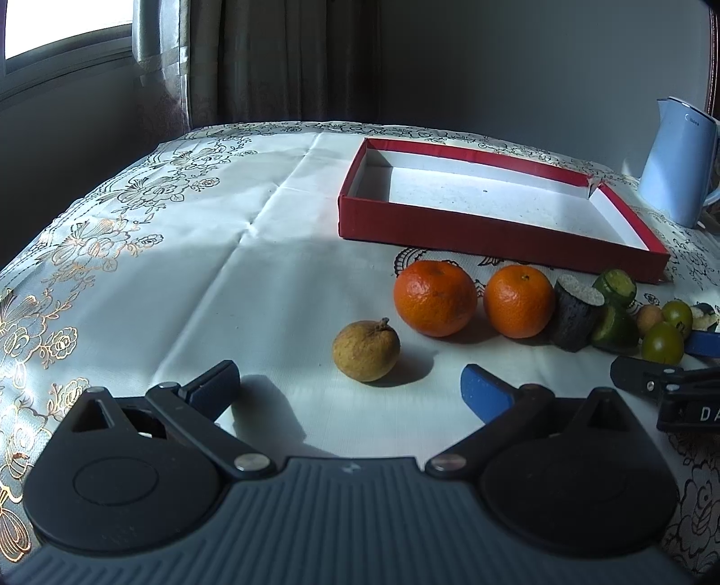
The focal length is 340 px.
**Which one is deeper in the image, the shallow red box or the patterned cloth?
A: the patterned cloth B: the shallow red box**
B

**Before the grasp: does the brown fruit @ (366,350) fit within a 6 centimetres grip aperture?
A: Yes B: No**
A

